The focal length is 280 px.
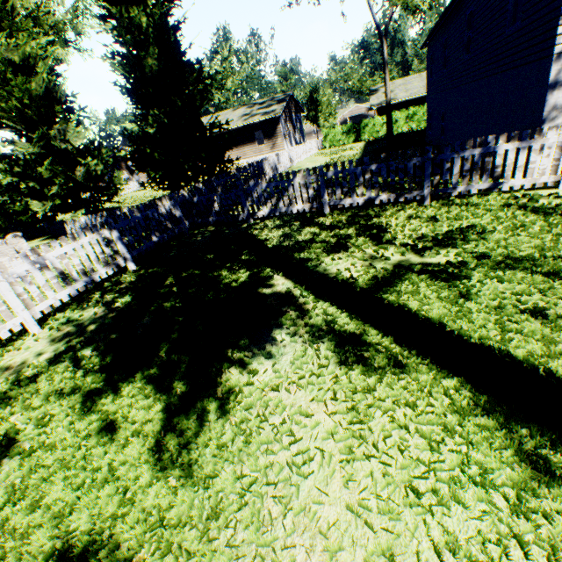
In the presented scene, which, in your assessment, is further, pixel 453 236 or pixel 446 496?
pixel 453 236

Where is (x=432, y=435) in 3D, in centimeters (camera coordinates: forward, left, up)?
(215, -116, -118)

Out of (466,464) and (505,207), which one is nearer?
(466,464)

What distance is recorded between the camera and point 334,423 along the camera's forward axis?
249 centimetres

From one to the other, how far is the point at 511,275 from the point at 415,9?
2824 cm

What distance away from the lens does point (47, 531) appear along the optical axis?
2.14 meters

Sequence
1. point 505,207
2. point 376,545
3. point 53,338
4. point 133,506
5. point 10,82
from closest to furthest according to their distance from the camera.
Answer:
point 376,545 → point 133,506 → point 53,338 → point 505,207 → point 10,82

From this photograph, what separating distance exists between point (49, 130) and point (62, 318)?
12708 millimetres

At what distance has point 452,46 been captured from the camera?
14141mm

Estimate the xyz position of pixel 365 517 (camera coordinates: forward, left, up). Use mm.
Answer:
(1801, -543, -1517)

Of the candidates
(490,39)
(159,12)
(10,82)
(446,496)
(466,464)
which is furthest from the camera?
(10,82)

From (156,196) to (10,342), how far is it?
23.7m

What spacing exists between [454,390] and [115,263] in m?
7.58

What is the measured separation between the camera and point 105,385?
11.7 feet

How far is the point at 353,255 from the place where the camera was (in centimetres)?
534

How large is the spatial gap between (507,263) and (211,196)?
8.39 metres

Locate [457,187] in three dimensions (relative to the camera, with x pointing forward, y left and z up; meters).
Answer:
(6.89, -4.34, 2.29)

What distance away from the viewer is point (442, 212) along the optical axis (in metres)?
6.30

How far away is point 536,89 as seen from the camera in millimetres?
6930

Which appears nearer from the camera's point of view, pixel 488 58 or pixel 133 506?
pixel 133 506

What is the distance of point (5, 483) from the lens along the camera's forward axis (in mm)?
2680

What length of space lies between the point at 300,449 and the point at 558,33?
9575 millimetres

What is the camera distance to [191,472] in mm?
2363
